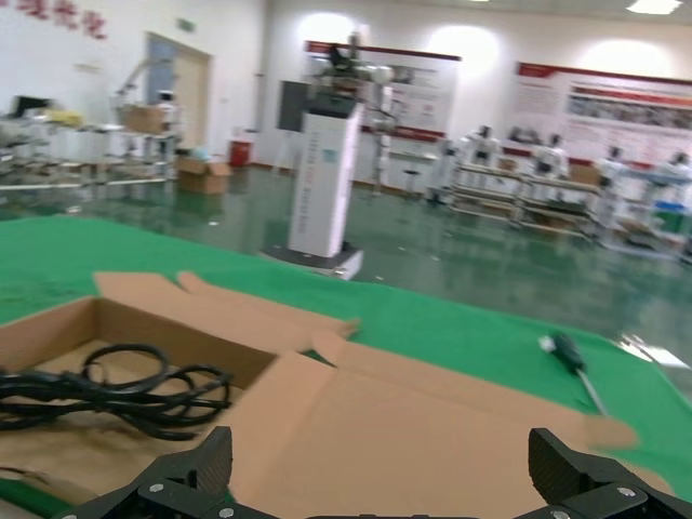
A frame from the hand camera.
As for the point at (641, 293) and the point at (543, 21), the farther away is the point at (543, 21).
The estimated depth of the point at (659, 148) from the camera is 18.7ft.
The point at (177, 64) sits 19.1ft from the camera.
The distance between the camera and the point at (231, 367) comes out to 1.5ft.
In this image, the depth of the point at (663, 145) is roughly 18.6ft.
The depth at the point at (517, 492) is 1.0ft.
